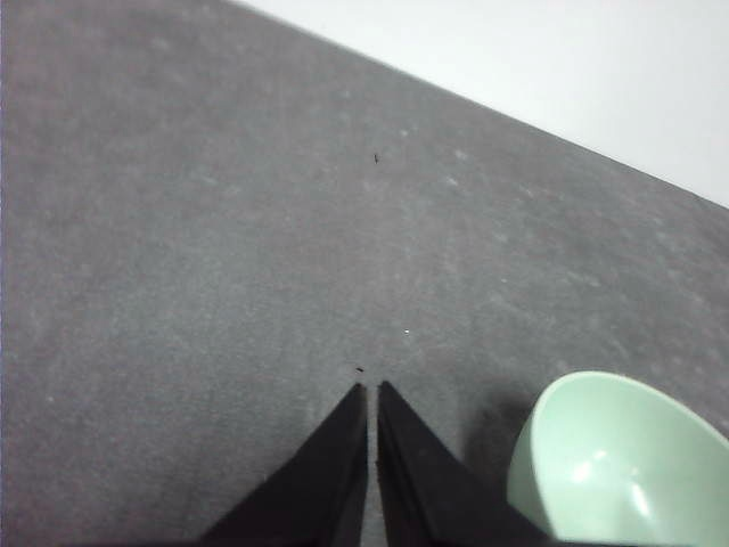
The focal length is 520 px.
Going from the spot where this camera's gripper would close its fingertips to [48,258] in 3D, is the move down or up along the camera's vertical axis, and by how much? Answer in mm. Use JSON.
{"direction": "up", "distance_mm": 37}

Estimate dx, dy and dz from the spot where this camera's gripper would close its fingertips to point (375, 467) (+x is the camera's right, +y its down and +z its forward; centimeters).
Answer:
(0.0, 5.5, 10.4)

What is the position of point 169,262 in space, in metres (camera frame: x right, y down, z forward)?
(-0.107, -0.006, 0.273)

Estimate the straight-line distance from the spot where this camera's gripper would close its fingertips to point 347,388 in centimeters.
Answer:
13.5

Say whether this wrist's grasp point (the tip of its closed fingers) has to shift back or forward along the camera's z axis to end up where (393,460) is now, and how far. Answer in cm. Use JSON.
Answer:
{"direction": "back", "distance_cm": 3.3}

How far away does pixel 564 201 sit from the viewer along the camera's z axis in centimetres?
56.0

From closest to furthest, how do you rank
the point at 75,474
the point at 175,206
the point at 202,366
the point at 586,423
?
the point at 75,474, the point at 202,366, the point at 586,423, the point at 175,206

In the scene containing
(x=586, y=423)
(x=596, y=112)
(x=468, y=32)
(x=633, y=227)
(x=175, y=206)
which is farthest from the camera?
(x=596, y=112)

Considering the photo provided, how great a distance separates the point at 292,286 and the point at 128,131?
0.16 meters

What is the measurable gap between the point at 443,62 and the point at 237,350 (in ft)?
1.82

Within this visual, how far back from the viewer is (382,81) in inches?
24.71

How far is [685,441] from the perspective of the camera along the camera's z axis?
260 millimetres

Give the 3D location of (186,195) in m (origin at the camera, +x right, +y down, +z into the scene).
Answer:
(-0.115, -0.049, 0.320)

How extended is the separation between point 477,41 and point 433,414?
1.806ft

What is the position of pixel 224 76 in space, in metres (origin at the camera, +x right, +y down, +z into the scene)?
(-0.133, -0.177, 0.467)

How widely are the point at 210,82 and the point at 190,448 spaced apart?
343 mm

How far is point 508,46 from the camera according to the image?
66.3 cm

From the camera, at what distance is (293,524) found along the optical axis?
70 mm

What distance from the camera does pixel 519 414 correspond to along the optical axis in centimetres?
29.1

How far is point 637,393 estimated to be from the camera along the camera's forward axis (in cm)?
25.9

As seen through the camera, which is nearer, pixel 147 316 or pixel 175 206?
pixel 147 316

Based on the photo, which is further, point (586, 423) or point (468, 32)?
point (468, 32)

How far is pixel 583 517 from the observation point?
10.00 inches

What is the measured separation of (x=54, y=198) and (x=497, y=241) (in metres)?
0.32

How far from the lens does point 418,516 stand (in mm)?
72

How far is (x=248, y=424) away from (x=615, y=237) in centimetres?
45.3

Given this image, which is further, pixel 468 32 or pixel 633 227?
pixel 468 32
